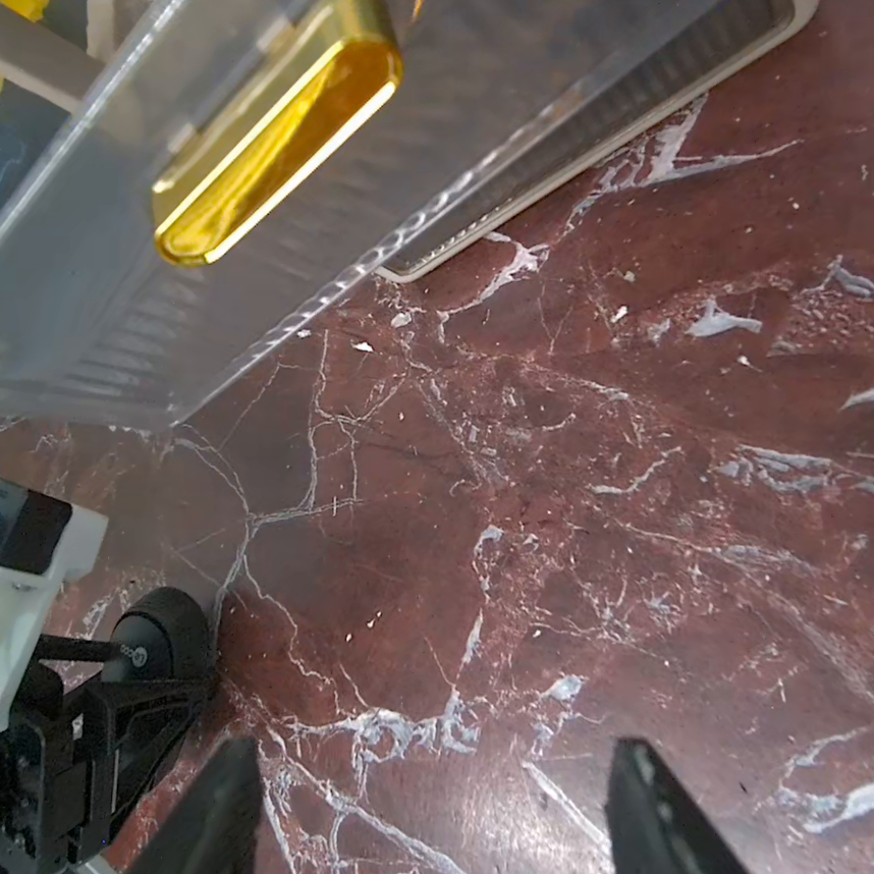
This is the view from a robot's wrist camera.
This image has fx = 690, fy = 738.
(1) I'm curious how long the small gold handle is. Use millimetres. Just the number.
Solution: 49
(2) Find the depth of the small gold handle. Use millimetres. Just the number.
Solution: 92
